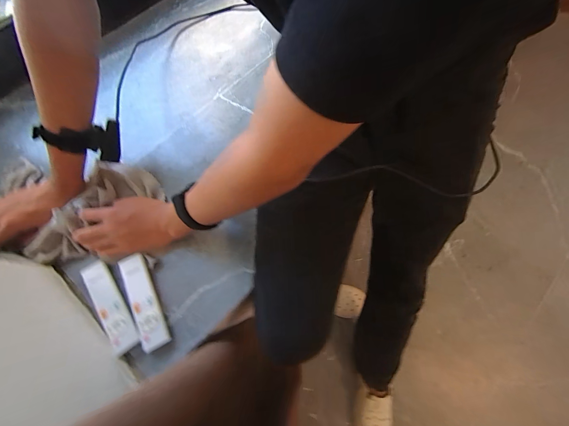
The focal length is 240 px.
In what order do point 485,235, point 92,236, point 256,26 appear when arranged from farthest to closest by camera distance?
point 485,235, point 256,26, point 92,236

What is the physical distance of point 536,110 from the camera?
118.0 centimetres

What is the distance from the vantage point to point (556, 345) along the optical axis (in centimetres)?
88.2

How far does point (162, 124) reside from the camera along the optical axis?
48.0 cm

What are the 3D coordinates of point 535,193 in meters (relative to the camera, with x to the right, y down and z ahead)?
(1.117, -0.086, 1.087)

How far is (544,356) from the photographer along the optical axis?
866mm

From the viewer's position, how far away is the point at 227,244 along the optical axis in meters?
0.40

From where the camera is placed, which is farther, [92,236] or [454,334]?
[454,334]

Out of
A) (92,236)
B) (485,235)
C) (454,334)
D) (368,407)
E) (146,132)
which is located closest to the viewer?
(92,236)

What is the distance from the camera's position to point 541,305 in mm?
914

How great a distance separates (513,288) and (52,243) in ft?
4.48

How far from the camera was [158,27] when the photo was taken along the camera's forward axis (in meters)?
0.57

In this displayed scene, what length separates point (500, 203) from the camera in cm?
109.8

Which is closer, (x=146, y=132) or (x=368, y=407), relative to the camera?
(x=146, y=132)

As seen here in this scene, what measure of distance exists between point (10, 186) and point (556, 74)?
205.5 cm

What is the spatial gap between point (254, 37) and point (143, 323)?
0.61 metres

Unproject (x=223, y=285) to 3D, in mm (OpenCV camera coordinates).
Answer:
(-94, 113, 376)

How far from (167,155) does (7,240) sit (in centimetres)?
26.1

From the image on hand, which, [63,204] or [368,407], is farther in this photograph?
[368,407]

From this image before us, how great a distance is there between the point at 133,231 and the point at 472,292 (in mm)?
1119

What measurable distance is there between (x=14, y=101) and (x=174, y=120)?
1.107 ft

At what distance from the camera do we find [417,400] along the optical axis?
813 millimetres

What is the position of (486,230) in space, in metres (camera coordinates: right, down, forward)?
(0.829, 0.074, 1.003)
